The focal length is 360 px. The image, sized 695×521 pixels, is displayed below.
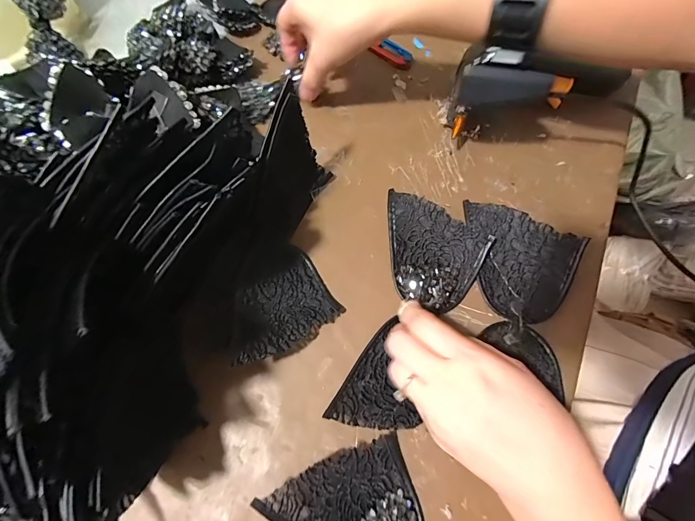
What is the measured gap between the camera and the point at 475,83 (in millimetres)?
290

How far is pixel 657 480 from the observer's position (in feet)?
0.980

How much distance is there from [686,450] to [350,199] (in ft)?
1.200

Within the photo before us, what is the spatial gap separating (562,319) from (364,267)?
0.183 metres

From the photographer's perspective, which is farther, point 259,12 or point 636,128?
point 636,128

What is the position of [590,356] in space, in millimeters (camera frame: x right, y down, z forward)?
(268, 106, 394)

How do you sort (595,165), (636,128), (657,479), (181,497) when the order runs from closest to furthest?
(181,497) < (657,479) < (595,165) < (636,128)

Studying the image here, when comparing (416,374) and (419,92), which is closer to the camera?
(416,374)

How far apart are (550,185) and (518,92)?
115 mm

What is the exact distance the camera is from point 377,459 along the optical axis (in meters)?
0.270

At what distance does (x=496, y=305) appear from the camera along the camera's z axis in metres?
0.315

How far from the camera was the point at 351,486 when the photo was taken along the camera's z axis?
0.260 metres

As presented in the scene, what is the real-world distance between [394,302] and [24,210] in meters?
0.263

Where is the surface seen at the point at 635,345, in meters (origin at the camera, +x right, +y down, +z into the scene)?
(0.320, 0.094, 0.397)

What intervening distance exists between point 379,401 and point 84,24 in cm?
55.3

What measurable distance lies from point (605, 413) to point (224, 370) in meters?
0.367

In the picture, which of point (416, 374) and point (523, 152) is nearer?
point (416, 374)

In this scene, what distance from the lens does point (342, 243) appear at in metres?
0.341

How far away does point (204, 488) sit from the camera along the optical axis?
271mm

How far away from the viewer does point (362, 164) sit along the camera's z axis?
1.209 ft

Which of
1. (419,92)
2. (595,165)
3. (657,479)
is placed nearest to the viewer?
(657,479)

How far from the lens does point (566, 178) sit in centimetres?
35.9

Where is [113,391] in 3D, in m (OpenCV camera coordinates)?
(-0.162, 0.091, 0.246)
